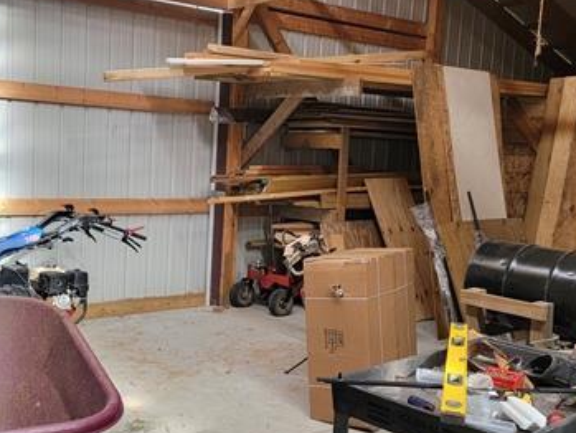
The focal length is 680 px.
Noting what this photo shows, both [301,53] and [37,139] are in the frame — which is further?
[301,53]

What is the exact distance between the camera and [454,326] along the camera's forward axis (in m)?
1.94

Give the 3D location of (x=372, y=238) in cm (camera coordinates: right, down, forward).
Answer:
(74, 20, 615)

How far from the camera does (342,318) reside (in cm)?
340

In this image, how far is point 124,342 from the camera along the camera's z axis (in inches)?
179

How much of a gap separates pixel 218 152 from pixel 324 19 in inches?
63.9

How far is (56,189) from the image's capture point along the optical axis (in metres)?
4.82

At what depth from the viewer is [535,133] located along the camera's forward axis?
636 cm

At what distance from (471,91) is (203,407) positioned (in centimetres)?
343

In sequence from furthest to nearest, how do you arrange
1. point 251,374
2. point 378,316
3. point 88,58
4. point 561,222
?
point 561,222
point 88,58
point 251,374
point 378,316

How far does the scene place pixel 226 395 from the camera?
3709 mm

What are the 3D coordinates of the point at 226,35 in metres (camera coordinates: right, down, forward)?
(-0.51, -1.50, 5.62)

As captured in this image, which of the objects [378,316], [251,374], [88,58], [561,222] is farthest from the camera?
[561,222]

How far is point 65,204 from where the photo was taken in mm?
4849

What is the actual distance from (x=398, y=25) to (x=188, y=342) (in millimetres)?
3874

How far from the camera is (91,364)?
185 cm

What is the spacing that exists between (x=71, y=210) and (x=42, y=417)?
2386 mm

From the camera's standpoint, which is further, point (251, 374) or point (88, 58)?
point (88, 58)

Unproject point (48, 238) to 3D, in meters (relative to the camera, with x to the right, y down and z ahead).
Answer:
(-1.45, 0.14, 4.01)

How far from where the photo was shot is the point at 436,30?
23.0ft

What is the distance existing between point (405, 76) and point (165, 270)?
7.86 feet

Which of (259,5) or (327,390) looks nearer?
(327,390)

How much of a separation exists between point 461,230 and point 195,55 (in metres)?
2.36
